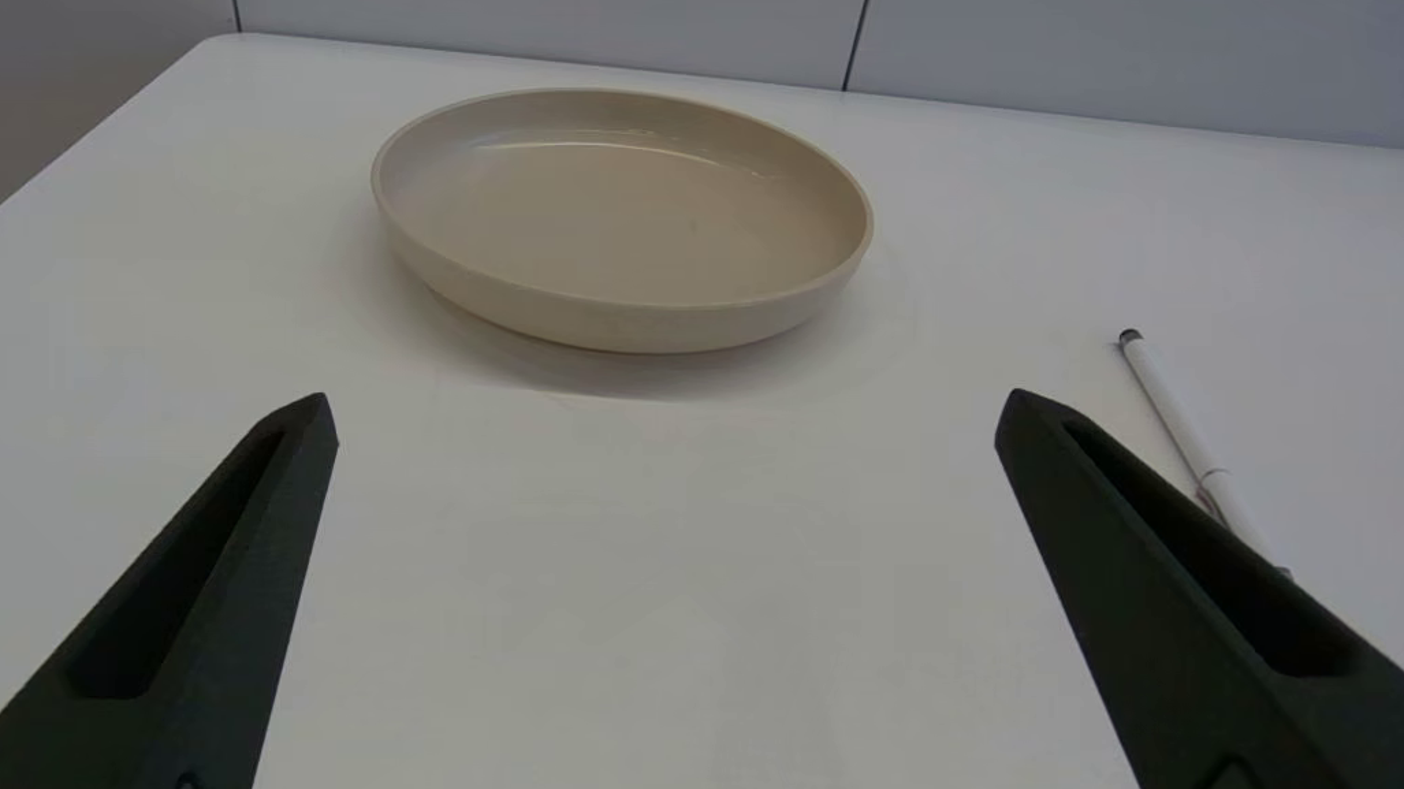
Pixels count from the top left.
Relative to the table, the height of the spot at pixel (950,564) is 0.000 meters.
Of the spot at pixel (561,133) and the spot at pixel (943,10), the spot at pixel (561,133) is lower.
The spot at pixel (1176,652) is 0.128 meters above the table.
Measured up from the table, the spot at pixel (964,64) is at 0.025 meters.
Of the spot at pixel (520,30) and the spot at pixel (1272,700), the spot at pixel (1272,700) is higher.
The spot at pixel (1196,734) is 0.124 meters above the table.
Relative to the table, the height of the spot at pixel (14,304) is 0.000 meters.
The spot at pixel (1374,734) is 0.136 meters above the table.
